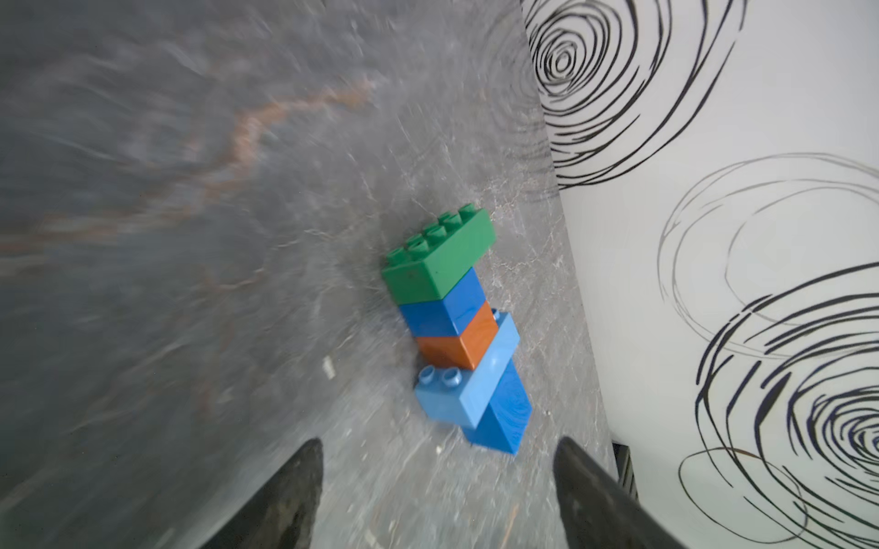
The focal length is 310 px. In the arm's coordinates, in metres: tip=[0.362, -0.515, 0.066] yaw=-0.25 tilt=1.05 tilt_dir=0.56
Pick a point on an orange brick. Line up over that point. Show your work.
Orange brick: at (459, 351)
Where the gripper would land: (338, 425)
Error right in the image ≈ 0.046 m
Error up in the image ≈ 0.027 m
Image right, in the arm's axes = (cos(yaw), sin(yaw)) = (cos(-0.25), sin(-0.25)) = (0.969, -0.247)
Image up, in the arm's axes = (-sin(yaw), cos(yaw)) = (0.247, 0.969)
Move = error right * image right + error up * image up = 0.046 * (0.969, -0.247) + 0.027 * (0.247, 0.969) = (0.051, 0.015) m
Goal = tip + move = (0.362, -0.515) + (0.051, 0.015) = (0.413, -0.500) m
Length of the move = sqrt(0.051^2 + 0.015^2) = 0.053 m
Already lined up (within 0.02 m)? 0.053 >= 0.02, so no
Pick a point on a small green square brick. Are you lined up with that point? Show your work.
Small green square brick: at (441, 252)
Where the gripper would land: (338, 425)
Error right in the image ≈ 0.028 m
Error up in the image ≈ 0.070 m
Image right, in the arm's axes = (cos(yaw), sin(yaw)) = (cos(-0.25), sin(-0.25)) = (0.969, -0.247)
Image up, in the arm's axes = (-sin(yaw), cos(yaw)) = (0.247, 0.969)
Move = error right * image right + error up * image up = 0.028 * (0.969, -0.247) + 0.070 * (0.247, 0.969) = (0.044, 0.061) m
Goal = tip + move = (0.362, -0.515) + (0.044, 0.061) = (0.406, -0.454) m
Length of the move = sqrt(0.044^2 + 0.061^2) = 0.075 m
Lined up (within 0.02 m)? 0.075 >= 0.02, so no
